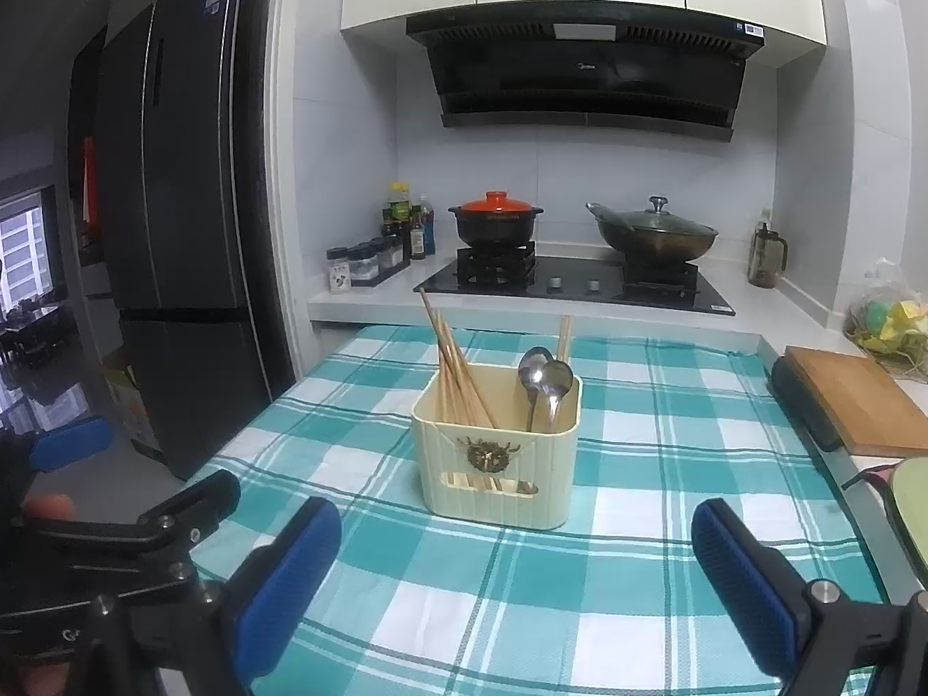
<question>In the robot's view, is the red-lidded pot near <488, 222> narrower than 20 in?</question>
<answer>yes</answer>
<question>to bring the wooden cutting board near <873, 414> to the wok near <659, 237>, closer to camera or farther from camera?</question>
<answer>farther</answer>
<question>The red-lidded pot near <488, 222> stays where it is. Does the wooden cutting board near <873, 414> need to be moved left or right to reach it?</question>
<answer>left</answer>
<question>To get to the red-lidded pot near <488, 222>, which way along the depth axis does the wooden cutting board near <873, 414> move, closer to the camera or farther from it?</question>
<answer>farther</answer>
